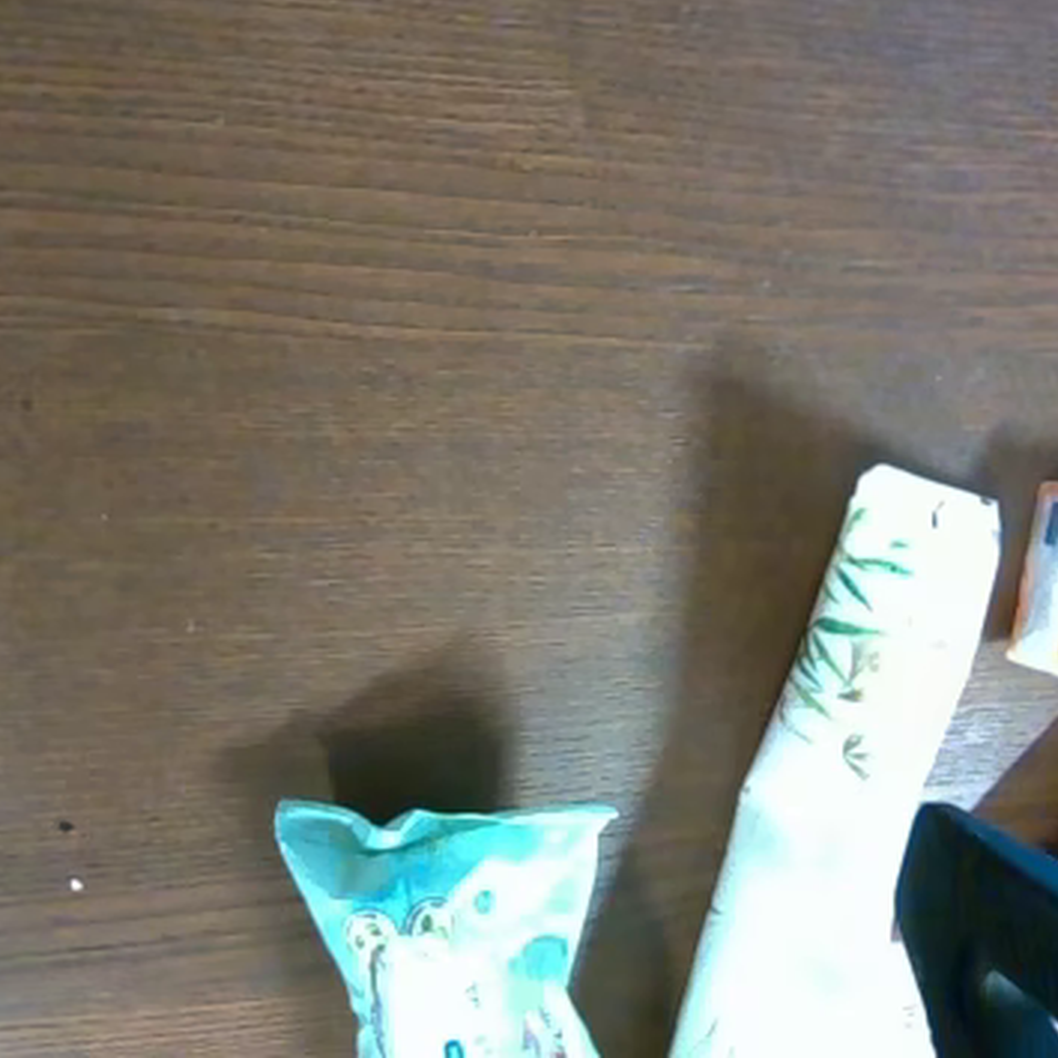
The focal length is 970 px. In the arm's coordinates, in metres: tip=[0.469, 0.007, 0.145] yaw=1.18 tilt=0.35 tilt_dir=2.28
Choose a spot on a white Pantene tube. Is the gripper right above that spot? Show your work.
White Pantene tube: pixel (793, 948)
Spot straight below the gripper: (324, 567)
Gap right in the picture ≈ 0.119 m
Gap up in the picture ≈ -0.098 m
Picture right, in the arm's axes = (cos(yaw), sin(yaw)) = (cos(1.18), sin(1.18)) = (0.381, 0.925)
Picture up, in the arm's axes = (-sin(yaw), cos(yaw)) = (-0.925, 0.381)
Move = gap right · picture right + gap up · picture up = 0.119 · (0.381, 0.925) + (-0.098) · (-0.925, 0.381) = (0.136, 0.073) m
Goal = tip + move = (0.469, 0.007) + (0.136, 0.073) = (0.605, 0.080) m
Length of the move = √(0.136² + 0.073²) = 0.154 m
Lined up (within 0.02 m)? 0.154 ≥ 0.02, so no
